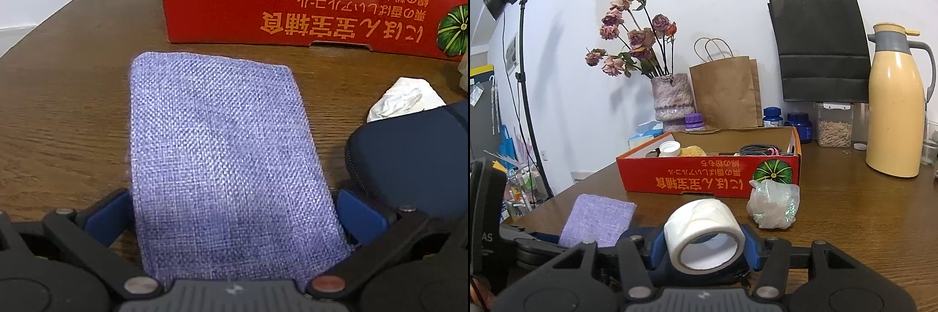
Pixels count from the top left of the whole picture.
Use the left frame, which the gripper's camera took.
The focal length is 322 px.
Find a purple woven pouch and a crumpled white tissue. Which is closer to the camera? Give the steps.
Purple woven pouch: pixel (226, 153), depth ≈ 14.5 cm
Crumpled white tissue: pixel (405, 99), depth ≈ 19.2 cm
Depths: 14.5 < 19.2
Closer to the camera: purple woven pouch
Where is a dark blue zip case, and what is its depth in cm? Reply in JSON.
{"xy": [444, 157], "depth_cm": 12.9}
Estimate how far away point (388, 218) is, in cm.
9.4
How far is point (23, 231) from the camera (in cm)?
7.7
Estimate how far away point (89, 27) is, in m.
0.34
